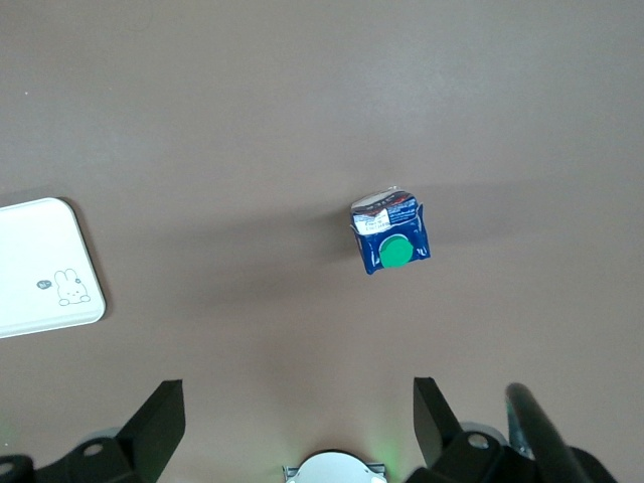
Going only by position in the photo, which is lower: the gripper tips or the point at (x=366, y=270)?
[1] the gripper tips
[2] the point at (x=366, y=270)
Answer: [1]
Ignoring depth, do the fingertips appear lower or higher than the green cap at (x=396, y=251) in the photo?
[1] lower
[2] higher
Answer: [1]
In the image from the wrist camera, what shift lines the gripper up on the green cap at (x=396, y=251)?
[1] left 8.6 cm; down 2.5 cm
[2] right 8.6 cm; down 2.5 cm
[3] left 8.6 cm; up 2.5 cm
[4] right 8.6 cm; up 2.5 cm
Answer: [4]
